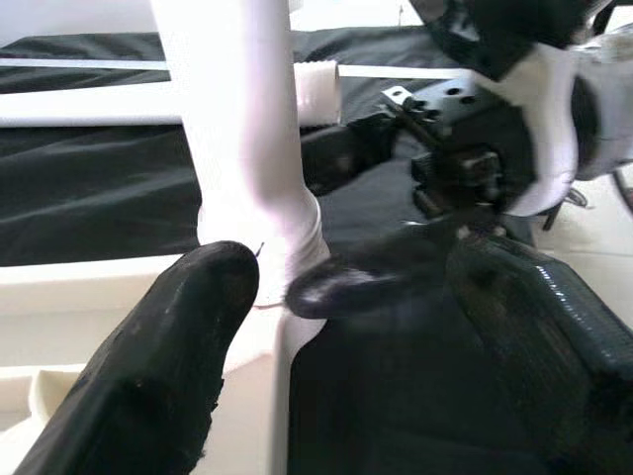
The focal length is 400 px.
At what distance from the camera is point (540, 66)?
13.8cm

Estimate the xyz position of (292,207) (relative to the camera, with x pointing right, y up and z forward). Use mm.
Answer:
(-14, 12, 172)

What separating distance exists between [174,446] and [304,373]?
0.136 metres

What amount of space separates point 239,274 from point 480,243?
0.178 ft

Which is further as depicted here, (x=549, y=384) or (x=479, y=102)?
(x=479, y=102)

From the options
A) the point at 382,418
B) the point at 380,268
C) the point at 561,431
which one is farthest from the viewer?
the point at 382,418

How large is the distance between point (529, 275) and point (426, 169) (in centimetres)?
11.8

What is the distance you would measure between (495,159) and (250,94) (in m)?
0.096

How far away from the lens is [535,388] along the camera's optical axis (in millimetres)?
68

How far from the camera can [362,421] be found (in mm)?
178

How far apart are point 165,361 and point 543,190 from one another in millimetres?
158

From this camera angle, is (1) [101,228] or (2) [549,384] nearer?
(2) [549,384]

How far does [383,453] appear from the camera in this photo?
0.168 m

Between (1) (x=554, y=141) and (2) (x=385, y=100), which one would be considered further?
(2) (x=385, y=100)

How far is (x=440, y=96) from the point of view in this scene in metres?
0.174

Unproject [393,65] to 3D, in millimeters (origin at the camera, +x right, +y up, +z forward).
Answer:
(81, 197, 466)

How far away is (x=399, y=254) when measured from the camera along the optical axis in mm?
135

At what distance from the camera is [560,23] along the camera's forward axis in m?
0.115

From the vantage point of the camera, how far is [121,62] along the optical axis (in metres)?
0.483

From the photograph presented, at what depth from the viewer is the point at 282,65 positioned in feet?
0.470

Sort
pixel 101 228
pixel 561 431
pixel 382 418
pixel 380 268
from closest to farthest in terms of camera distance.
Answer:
pixel 561 431 → pixel 380 268 → pixel 382 418 → pixel 101 228

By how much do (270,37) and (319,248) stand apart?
0.093 m

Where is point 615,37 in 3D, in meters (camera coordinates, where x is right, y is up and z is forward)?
(0.125, 0.085, 0.172)
